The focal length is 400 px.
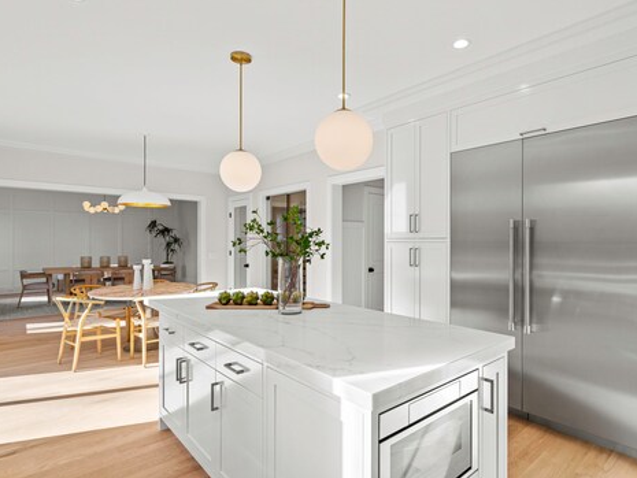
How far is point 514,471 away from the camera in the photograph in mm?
2164

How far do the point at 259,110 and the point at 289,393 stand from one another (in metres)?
3.28

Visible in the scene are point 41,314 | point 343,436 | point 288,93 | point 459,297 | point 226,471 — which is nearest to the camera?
point 343,436

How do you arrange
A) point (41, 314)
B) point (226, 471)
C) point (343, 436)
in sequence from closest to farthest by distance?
point (343, 436)
point (226, 471)
point (41, 314)

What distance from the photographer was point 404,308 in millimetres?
3463

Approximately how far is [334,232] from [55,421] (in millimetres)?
3330

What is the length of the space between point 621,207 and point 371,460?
2087 millimetres

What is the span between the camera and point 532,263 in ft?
8.51

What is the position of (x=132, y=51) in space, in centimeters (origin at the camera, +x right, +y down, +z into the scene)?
(-126, -128, 287)

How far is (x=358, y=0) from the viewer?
2.21 meters

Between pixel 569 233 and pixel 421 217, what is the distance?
3.80 ft

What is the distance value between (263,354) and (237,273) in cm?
564

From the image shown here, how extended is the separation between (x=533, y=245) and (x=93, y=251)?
11.0 meters

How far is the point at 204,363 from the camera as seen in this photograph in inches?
80.9

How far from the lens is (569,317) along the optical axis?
2424 mm

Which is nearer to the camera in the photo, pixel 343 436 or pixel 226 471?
pixel 343 436

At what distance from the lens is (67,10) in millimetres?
2390

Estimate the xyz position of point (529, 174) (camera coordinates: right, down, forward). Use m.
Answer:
(1.41, -0.43, 2.62)

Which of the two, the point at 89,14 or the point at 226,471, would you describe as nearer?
the point at 226,471

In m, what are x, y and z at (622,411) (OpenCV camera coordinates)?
(1.76, 1.00, 2.21)

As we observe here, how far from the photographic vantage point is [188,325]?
2.26 meters

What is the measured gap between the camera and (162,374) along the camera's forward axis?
2696 millimetres

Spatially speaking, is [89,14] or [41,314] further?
[41,314]
